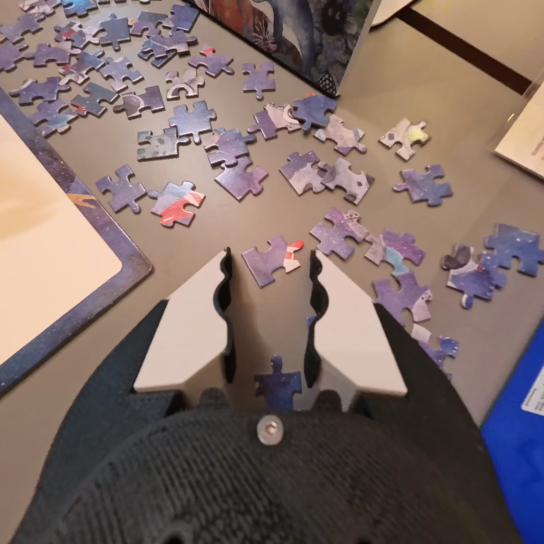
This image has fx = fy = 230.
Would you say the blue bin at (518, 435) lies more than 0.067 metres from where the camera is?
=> Yes
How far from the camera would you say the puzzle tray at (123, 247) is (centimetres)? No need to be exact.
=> 16 centimetres.
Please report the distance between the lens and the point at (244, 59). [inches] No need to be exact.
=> The point at (244, 59) sits about 8 inches away.
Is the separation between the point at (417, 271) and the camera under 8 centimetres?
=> No
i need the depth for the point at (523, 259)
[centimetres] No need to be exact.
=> It's about 15 centimetres away.
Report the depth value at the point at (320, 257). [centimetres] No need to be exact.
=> About 12 centimetres from the camera.
